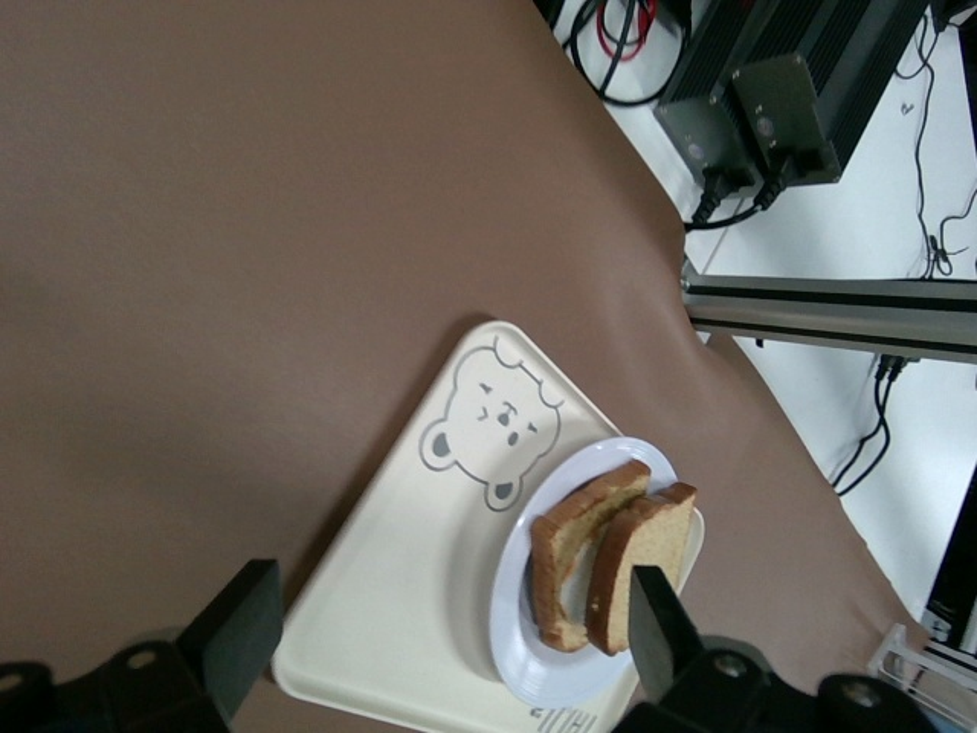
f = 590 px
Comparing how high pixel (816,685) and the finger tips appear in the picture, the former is lower.
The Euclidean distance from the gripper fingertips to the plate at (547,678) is 13.6 inches.
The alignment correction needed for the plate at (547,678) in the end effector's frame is 2.0 inches to the right and 7.9 inches down.
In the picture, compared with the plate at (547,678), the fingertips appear higher.
